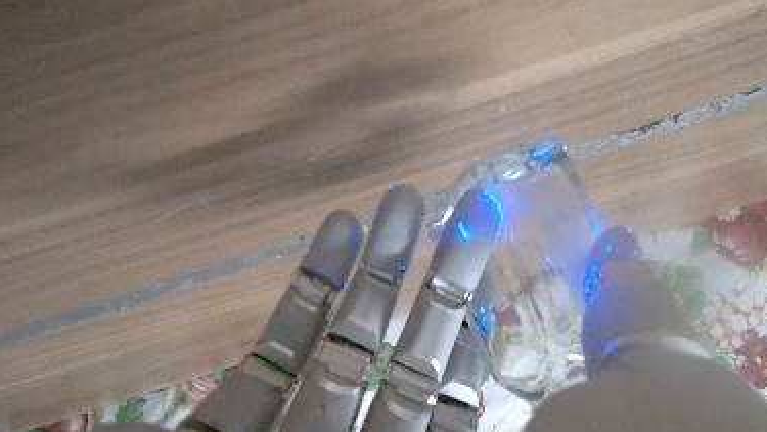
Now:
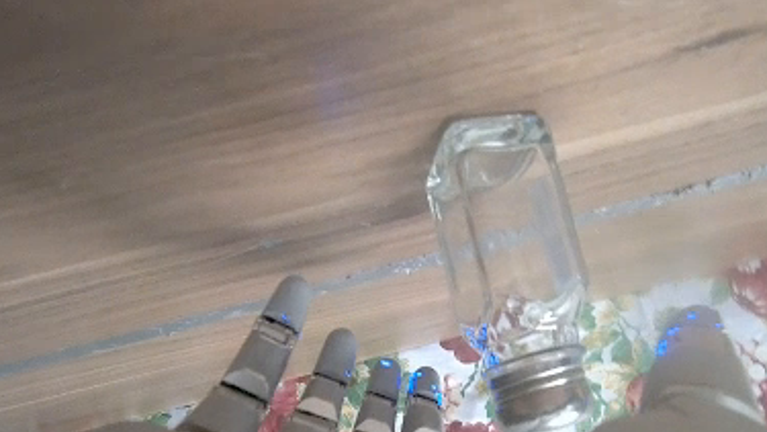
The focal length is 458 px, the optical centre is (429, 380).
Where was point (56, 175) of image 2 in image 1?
out of view
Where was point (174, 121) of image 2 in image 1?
[55, 49]
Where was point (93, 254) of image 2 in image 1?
[6, 218]
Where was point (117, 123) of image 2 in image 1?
out of view
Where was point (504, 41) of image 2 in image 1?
out of view
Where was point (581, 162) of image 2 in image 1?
[534, 94]
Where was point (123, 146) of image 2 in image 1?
[3, 82]
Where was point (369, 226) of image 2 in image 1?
[312, 177]
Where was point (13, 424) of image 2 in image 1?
out of view
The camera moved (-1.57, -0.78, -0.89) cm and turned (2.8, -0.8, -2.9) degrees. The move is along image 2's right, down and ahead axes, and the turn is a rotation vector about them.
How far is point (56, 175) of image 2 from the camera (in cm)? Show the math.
Same point in image 1: out of view, so can't triangulate
Depth by eye ≈ 13.2 cm
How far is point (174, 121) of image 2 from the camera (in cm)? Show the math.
Same point in image 1: (55, 49)
Lens distortion: small, but non-square pixels can throw off triangulation
Depth by eye ≈ 12.4 cm
